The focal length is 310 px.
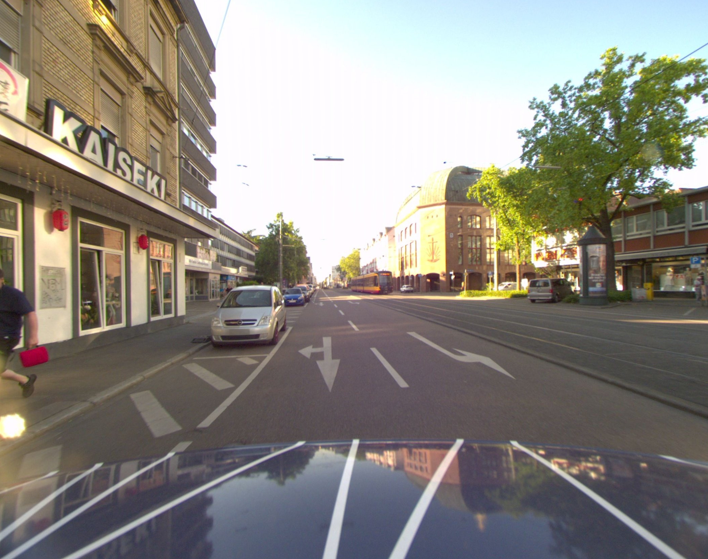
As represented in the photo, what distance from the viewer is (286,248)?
55.0m

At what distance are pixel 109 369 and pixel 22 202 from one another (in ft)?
11.7

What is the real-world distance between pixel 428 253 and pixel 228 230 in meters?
45.6

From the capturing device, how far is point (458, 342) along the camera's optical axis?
8.41 metres

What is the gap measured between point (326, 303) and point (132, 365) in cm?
2019

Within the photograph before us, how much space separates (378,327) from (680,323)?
11863 millimetres

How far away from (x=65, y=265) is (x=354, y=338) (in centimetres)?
725

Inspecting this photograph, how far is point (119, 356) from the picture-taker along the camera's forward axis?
24.1 feet

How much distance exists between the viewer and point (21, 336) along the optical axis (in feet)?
12.6

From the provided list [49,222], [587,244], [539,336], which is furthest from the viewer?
[587,244]

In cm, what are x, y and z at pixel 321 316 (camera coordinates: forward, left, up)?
(1669, 177, -202)

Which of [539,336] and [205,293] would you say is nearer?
[539,336]

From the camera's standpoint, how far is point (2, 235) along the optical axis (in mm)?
5794

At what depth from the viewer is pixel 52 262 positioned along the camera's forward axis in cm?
663

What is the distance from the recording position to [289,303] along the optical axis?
24.2 metres

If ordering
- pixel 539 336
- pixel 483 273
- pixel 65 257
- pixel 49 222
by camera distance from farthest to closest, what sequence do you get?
1. pixel 483 273
2. pixel 539 336
3. pixel 65 257
4. pixel 49 222

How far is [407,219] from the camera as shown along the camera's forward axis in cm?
6722

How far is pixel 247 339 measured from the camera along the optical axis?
747 centimetres

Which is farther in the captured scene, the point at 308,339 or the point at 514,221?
the point at 514,221

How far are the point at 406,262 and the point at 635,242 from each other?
44.3 metres

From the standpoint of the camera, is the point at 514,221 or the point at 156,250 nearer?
the point at 156,250

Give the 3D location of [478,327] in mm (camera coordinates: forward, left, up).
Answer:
(10660, -4376, -1683)

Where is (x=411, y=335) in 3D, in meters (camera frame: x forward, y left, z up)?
(9.82, -1.87, -1.79)
